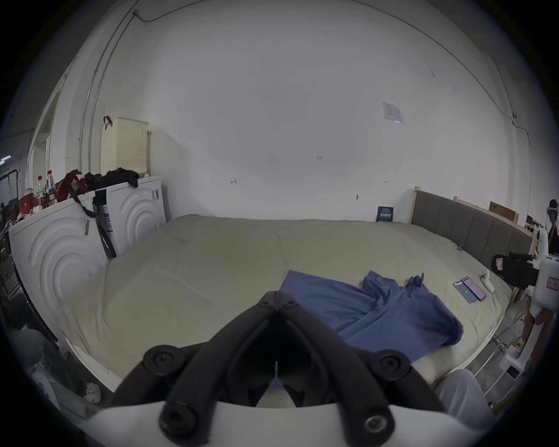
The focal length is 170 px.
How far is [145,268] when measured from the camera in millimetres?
501

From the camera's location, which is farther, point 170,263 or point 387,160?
point 387,160

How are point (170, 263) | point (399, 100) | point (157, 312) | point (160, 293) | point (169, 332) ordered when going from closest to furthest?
point (169, 332) < point (157, 312) < point (160, 293) < point (170, 263) < point (399, 100)

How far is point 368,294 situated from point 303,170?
0.97 metres

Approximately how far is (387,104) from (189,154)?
5.620 ft

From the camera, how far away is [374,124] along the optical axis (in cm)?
103.8

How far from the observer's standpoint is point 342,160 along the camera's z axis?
1.15m

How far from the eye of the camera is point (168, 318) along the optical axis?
1.081 ft

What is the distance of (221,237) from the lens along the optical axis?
82.7cm

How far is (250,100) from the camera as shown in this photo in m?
1.00

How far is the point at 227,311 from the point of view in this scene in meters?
0.39

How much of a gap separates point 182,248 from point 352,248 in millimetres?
815

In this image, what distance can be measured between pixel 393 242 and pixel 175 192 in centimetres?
164.6

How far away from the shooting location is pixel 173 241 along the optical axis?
74.8 cm

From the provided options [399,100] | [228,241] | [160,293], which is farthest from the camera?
[399,100]

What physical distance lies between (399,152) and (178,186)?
6.254 feet

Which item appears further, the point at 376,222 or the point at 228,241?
the point at 376,222

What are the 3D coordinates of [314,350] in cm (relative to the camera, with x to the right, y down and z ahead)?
(1.5, 5.4, 5.6)

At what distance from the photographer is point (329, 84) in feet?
3.10

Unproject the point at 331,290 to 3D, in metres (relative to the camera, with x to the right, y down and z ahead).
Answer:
(0.160, 0.205, 0.470)

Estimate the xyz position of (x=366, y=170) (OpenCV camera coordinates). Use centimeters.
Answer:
(69.5, -43.2, 116.3)

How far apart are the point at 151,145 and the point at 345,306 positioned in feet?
5.78

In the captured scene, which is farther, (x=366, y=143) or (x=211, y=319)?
(x=366, y=143)
